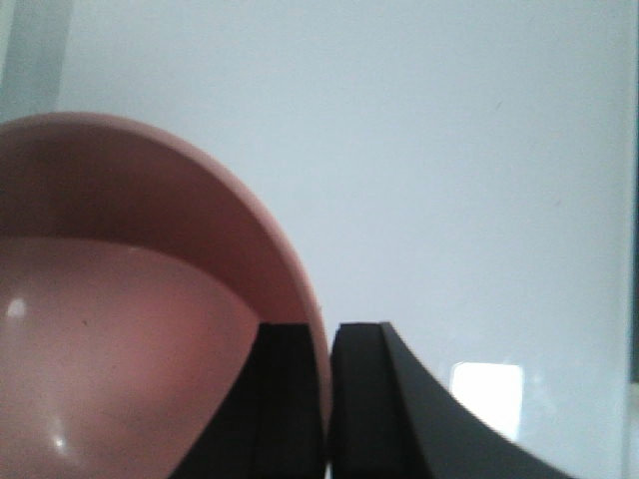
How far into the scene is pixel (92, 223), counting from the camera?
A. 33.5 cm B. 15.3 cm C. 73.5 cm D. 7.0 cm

B. 15.3 cm

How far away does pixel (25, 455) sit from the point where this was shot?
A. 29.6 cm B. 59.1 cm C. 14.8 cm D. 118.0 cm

C. 14.8 cm

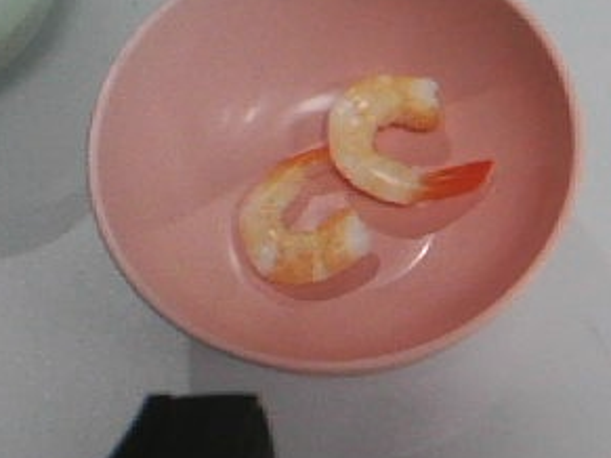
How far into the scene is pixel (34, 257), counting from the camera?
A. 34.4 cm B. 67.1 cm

A. 34.4 cm

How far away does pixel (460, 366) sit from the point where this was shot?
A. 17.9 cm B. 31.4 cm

B. 31.4 cm

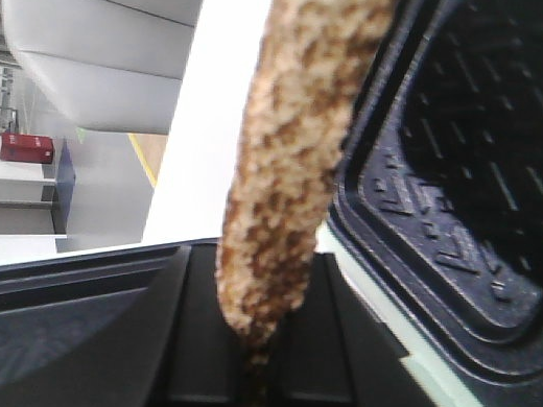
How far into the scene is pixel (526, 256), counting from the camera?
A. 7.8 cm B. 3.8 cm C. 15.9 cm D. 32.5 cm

C. 15.9 cm

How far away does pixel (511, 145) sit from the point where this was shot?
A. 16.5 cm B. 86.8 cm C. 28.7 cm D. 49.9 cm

A. 16.5 cm

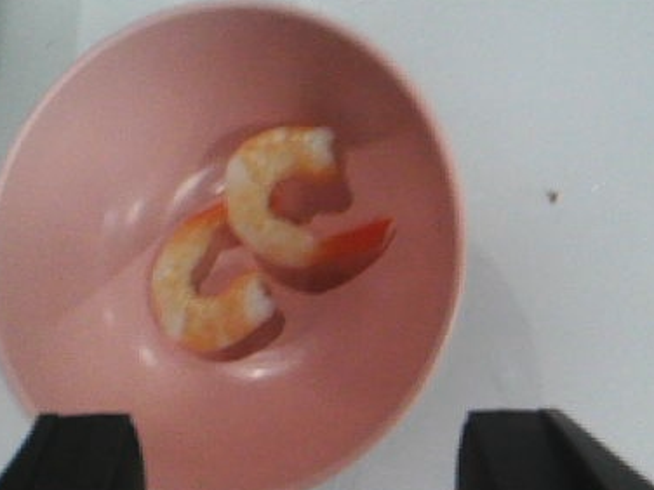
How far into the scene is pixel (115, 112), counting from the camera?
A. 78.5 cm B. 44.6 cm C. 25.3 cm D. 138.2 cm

C. 25.3 cm

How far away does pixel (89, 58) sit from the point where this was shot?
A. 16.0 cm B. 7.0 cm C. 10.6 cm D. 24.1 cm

D. 24.1 cm

